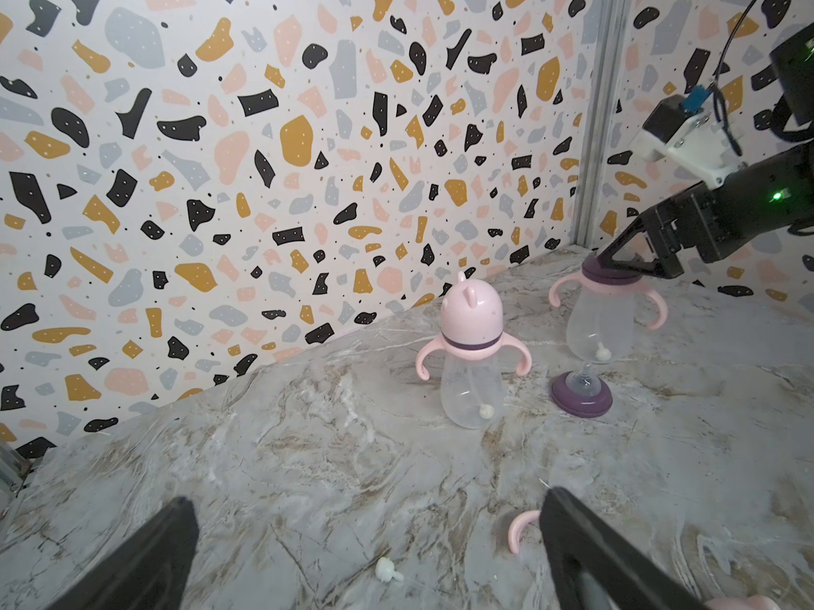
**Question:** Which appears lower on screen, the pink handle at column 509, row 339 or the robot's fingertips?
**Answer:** the robot's fingertips

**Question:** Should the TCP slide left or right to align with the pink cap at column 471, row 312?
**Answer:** right

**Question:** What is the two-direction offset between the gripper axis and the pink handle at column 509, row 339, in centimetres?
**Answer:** 17.1 right and 11.3 down

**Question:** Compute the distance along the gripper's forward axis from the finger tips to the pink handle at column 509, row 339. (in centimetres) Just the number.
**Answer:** 28.2

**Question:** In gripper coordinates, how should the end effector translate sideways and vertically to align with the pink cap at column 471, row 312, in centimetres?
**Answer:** 11.4 right and 6.8 down

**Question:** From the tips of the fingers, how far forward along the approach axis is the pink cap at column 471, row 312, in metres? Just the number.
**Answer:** 0.257

